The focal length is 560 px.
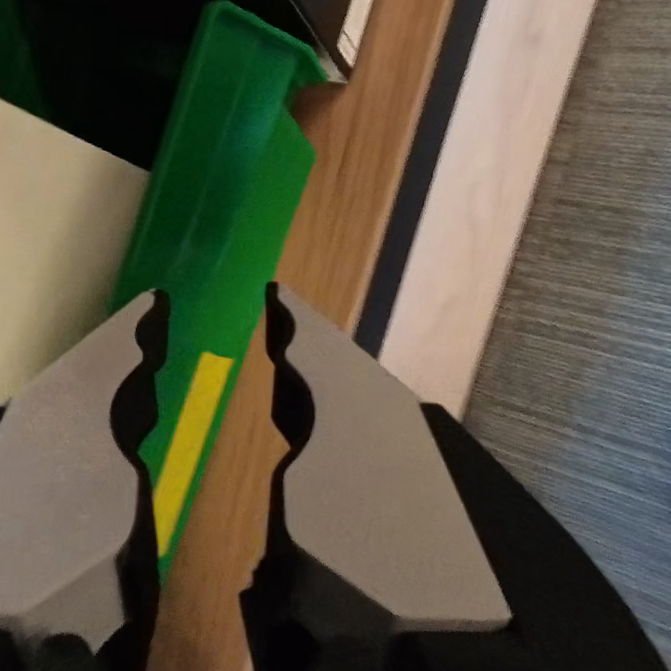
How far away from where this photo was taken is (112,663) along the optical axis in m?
0.217

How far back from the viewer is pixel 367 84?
226 mm

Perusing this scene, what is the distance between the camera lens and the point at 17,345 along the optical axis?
16.0cm

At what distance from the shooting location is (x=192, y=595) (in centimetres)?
23.6

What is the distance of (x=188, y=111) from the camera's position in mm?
145

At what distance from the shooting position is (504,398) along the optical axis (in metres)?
0.848

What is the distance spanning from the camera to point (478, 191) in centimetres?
78.1

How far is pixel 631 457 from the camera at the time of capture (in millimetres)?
802

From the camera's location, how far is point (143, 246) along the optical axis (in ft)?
0.485

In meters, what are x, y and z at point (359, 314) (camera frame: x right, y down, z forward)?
(0.006, -0.008, 0.227)
